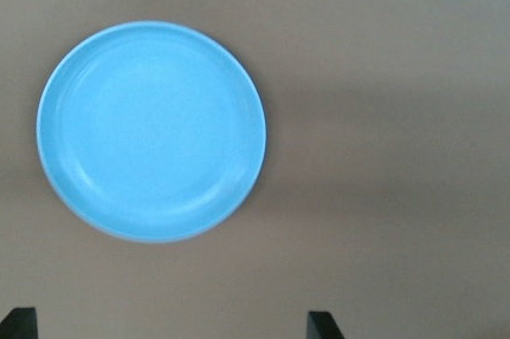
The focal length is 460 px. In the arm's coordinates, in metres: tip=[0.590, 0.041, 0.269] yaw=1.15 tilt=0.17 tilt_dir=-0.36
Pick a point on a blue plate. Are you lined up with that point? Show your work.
Blue plate: at (152, 130)
Going straight down, the gripper lands at: (187, 137)
Gap right in the picture ≈ -0.033 m
Gap up in the picture ≈ 0.007 m
Picture right, in the arm's axes = (cos(yaw), sin(yaw)) = (cos(1.15), sin(1.15)) = (0.408, 0.913)
Picture up, in the arm's axes = (-sin(yaw), cos(yaw)) = (-0.913, 0.408)
Move = gap right × picture right + gap up × picture up = -0.033 × (0.408, 0.913) + 0.007 × (-0.913, 0.408) = (-0.020, -0.027) m
Goal = tip + move = (0.590, 0.041) + (-0.020, -0.027) = (0.570, 0.014) m
Distance to move = √((-0.020)² + (-0.027)²) = 0.034 m
Lined up (within 0.02 m)? 0.034 ≥ 0.02, so no
